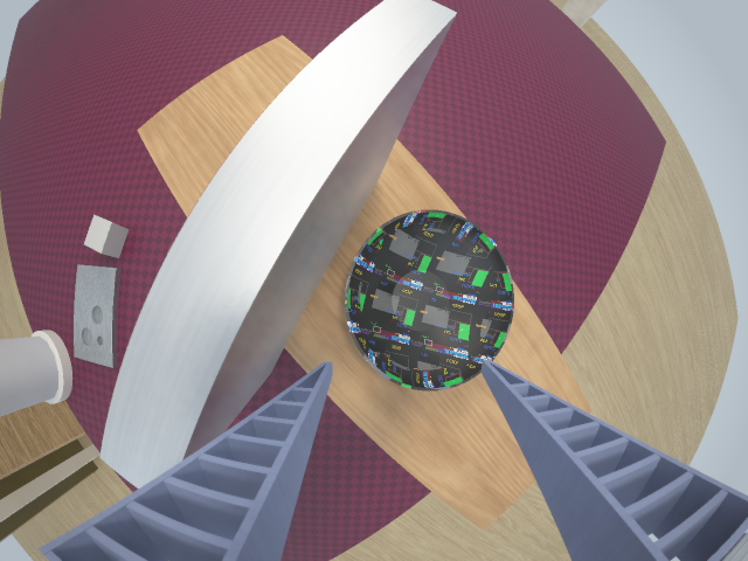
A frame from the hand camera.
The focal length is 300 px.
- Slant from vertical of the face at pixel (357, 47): 90°
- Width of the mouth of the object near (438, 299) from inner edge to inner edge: 0.144 metres
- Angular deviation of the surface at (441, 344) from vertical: 53°
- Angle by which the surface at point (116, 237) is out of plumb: 0°
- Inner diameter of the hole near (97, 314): 0.020 metres
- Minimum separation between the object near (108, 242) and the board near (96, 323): 0.011 metres
